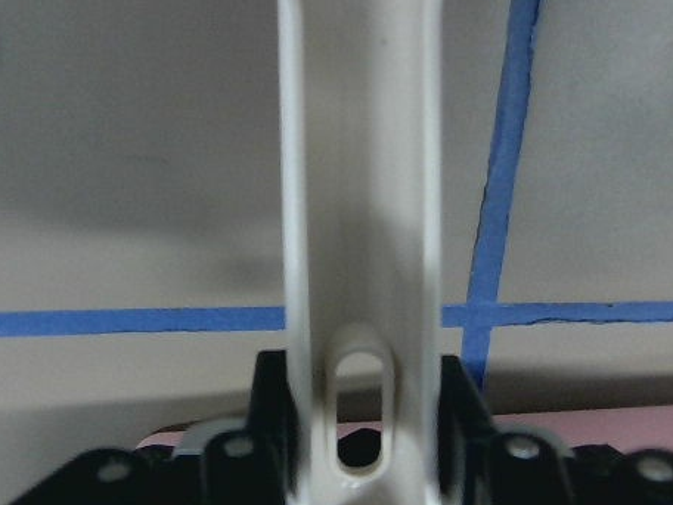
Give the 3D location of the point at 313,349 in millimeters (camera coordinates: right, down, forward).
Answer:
(-5, 21, 151)

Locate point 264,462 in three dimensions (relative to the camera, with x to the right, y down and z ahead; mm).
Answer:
(-11, 32, 103)

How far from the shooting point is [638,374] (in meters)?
0.254

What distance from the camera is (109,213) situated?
0.689 feet

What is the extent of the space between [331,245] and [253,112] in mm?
66

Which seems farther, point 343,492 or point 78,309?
point 78,309

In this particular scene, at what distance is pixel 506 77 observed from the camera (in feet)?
0.682

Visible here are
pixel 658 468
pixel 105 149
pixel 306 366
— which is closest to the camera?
pixel 658 468

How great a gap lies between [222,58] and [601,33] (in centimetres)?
11.3

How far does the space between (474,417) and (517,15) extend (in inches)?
5.04

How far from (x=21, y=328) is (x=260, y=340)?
0.079 m

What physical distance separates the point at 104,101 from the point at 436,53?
0.101 m

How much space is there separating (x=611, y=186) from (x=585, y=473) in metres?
0.140

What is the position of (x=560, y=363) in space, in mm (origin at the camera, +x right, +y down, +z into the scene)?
(80, 40, 248)

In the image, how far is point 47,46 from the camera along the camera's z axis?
190 mm

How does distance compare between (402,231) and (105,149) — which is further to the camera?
(105,149)

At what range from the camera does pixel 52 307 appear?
0.220m

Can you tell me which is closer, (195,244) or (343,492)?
(343,492)

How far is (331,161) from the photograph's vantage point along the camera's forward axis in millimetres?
156

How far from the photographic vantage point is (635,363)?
25.2cm

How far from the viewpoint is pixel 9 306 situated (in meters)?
0.218

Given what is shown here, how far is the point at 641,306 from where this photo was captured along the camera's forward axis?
0.242 meters

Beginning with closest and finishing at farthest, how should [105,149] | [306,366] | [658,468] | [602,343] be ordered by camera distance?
[658,468], [306,366], [105,149], [602,343]
